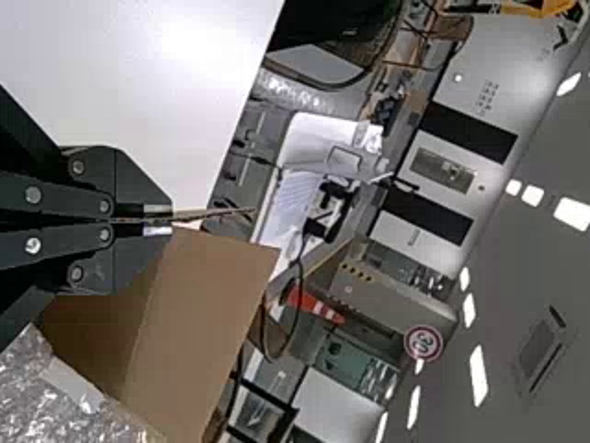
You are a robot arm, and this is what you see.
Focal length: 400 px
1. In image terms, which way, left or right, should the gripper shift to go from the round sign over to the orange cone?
left
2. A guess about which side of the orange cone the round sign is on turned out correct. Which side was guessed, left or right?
right
